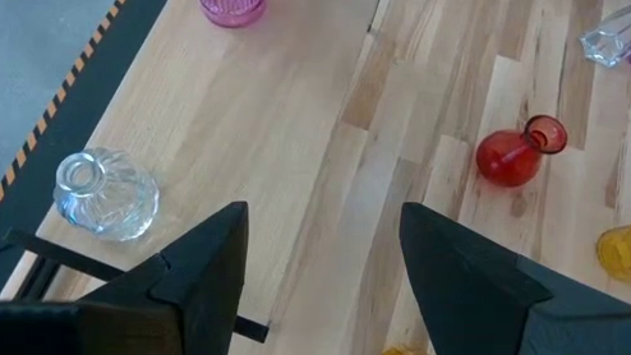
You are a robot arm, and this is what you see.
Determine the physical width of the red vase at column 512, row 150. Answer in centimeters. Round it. 6 centimeters.
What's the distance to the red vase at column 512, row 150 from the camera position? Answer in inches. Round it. 18 inches.
